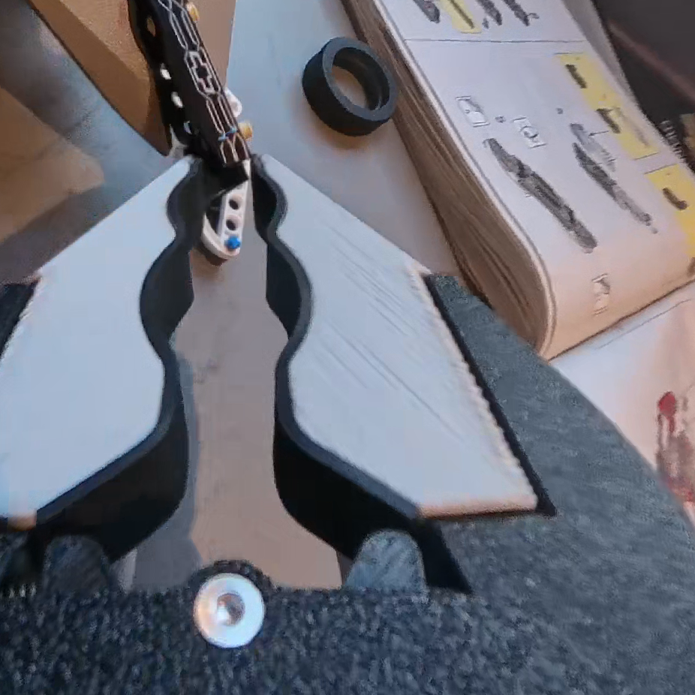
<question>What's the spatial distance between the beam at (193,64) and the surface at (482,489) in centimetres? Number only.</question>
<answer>11</answer>
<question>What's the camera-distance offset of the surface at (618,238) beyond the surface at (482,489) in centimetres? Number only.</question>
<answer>23</answer>
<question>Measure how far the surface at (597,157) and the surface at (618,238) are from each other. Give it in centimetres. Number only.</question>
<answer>5</answer>
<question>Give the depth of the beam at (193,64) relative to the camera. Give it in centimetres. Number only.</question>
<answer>13</answer>
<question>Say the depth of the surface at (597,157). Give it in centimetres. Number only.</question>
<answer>33</answer>
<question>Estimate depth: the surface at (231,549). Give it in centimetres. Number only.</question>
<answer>19</answer>
